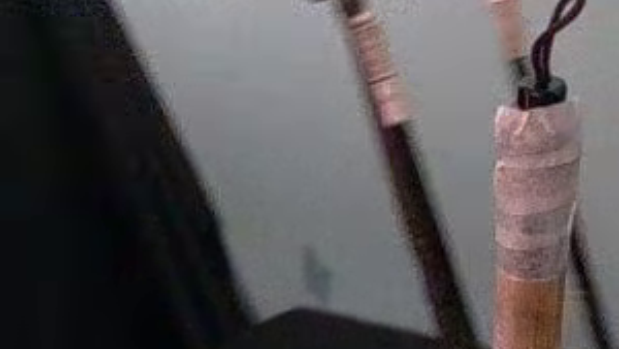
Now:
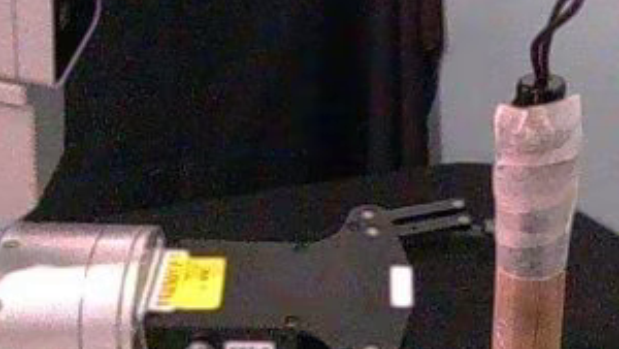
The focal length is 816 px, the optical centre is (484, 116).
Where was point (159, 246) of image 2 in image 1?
out of view
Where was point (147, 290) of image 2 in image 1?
out of view
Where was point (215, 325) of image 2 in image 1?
out of view
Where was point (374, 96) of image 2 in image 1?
[172, 291]
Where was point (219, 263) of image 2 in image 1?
out of view
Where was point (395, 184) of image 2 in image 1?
out of view
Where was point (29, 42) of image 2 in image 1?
out of view
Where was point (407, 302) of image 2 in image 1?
out of view
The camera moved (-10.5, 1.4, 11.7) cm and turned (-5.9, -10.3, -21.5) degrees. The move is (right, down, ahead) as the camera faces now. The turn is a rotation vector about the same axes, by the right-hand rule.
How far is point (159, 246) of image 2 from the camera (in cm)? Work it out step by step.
In image 1: out of view, so can't triangulate
Depth by eye ≈ 31.2 cm
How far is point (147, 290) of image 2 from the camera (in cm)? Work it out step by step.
In image 1: out of view, so can't triangulate
Depth by eye ≈ 29.4 cm
